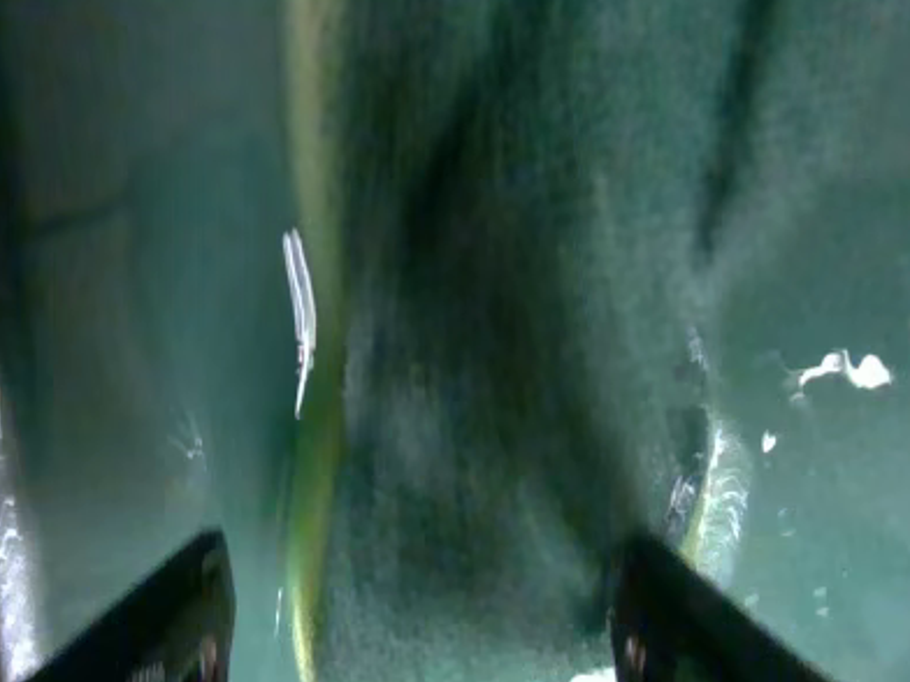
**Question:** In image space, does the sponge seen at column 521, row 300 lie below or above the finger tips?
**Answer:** The sponge seen at column 521, row 300 appears above the finger tips in the image.

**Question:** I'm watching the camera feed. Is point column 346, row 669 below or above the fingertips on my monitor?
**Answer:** Point column 346, row 669 appears below the fingertips in the picture.

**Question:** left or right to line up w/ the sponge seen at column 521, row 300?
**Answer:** Going by the photo, right.

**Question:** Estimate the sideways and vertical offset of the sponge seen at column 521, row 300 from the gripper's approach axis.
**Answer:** It's 1.3 cm right and 3.1 cm up in the gripper's frame.

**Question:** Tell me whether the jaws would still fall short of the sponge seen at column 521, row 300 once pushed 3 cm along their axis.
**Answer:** no

